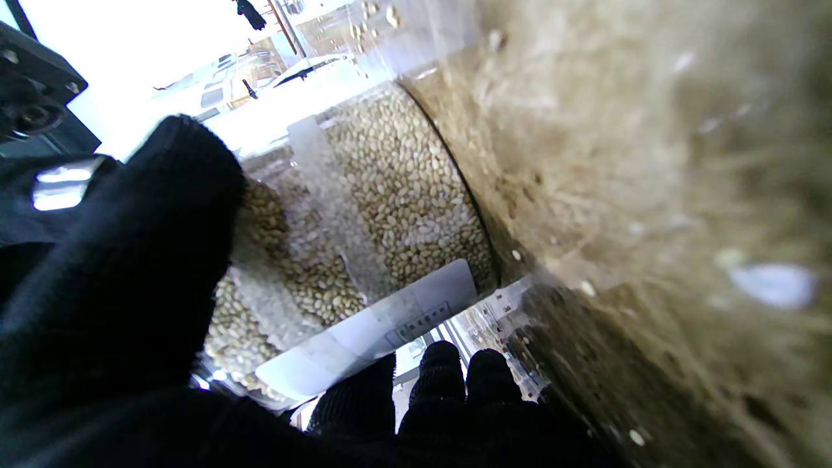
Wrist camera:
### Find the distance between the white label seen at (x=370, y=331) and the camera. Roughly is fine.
9 cm

